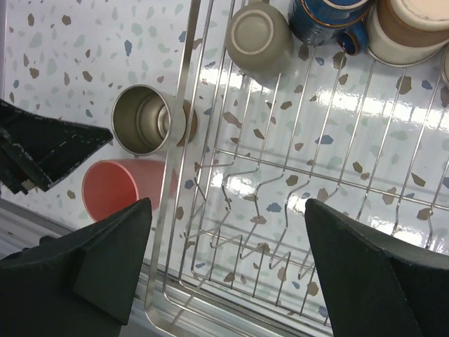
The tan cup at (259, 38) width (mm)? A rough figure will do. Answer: 69
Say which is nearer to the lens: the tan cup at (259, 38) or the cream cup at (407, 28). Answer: cream cup
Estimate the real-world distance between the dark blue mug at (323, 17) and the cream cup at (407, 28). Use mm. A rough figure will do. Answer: 61
